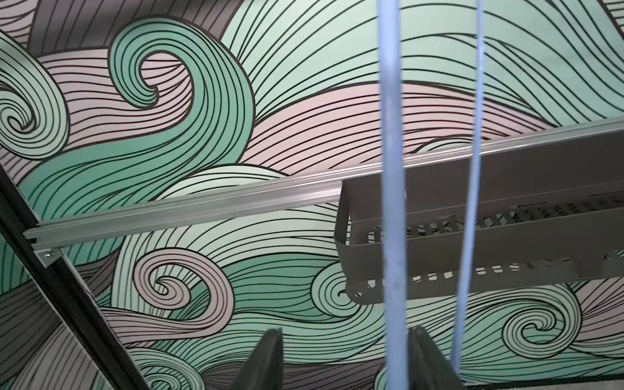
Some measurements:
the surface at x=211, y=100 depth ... 376 mm
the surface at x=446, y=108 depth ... 339 mm
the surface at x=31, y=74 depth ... 393 mm
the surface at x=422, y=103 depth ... 341 mm
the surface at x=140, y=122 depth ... 401 mm
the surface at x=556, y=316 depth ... 459 mm
